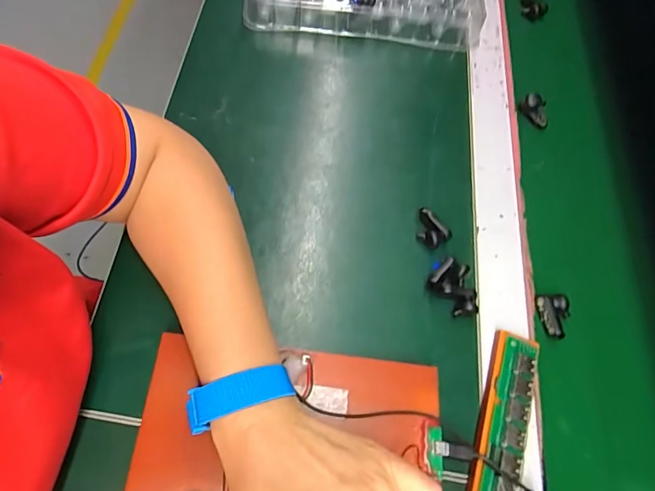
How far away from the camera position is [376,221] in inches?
14.97

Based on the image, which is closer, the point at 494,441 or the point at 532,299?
the point at 494,441

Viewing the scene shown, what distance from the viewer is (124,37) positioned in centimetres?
161.4

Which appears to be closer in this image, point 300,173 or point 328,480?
point 328,480

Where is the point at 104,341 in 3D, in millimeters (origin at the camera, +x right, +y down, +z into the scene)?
(-166, 72, 303)

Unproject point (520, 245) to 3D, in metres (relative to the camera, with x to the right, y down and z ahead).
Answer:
(0.167, -0.001, 0.386)

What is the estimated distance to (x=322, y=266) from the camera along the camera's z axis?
355 millimetres

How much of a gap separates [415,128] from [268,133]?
0.147m

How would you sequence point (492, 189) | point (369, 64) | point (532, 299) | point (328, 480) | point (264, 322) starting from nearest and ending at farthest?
point (328, 480) < point (264, 322) < point (532, 299) < point (492, 189) < point (369, 64)

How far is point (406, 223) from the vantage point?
1.256ft

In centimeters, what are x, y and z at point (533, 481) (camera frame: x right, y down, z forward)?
(13.5, 15.5, 30.0)

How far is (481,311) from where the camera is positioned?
1.150 feet

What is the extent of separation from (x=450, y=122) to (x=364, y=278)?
0.192m

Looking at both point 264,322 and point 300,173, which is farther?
point 300,173

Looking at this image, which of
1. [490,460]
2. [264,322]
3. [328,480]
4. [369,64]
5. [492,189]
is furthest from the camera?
[369,64]

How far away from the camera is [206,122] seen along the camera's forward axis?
38.8cm

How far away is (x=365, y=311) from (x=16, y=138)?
0.263 m

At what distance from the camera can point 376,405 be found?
30.4 centimetres

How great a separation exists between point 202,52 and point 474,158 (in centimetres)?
30.0

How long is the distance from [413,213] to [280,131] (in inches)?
5.73

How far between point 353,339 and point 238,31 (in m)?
0.348

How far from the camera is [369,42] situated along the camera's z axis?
0.457 metres

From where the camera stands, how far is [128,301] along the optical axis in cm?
31.0
